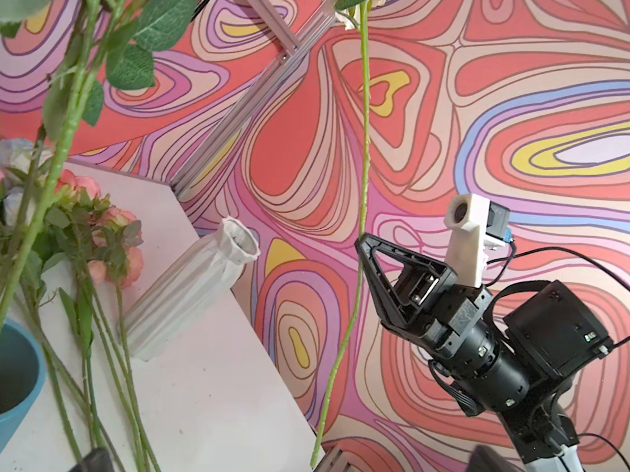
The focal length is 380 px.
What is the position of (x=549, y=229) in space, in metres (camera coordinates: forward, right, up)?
(0.699, 0.412, 0.008)

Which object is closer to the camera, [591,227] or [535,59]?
[591,227]

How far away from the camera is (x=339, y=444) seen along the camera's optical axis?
0.810 metres

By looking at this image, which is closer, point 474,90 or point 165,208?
point 474,90

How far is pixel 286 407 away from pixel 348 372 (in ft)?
0.503

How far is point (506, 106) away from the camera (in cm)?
73.6

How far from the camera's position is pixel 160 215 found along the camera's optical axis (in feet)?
2.725

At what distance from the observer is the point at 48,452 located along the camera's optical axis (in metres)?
0.370

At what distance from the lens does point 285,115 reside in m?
0.909

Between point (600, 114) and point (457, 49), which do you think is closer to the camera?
point (600, 114)

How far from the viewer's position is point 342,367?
0.813 metres

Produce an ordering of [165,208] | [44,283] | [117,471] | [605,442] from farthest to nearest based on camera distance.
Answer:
[165,208] > [605,442] > [44,283] > [117,471]

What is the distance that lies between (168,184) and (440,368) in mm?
848

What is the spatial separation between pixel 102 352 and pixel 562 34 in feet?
2.957

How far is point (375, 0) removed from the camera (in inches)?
11.68

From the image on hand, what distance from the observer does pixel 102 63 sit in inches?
7.58

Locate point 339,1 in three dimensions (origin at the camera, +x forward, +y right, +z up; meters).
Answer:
(0.288, 0.017, 0.161)

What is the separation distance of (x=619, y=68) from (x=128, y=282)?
88.0 cm

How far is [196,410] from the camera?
56.1 cm

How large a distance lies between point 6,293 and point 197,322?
0.509m

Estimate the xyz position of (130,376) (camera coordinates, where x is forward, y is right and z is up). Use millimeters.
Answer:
(489, -255, -182)

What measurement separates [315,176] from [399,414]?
510mm

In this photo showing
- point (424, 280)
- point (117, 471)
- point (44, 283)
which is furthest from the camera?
point (44, 283)
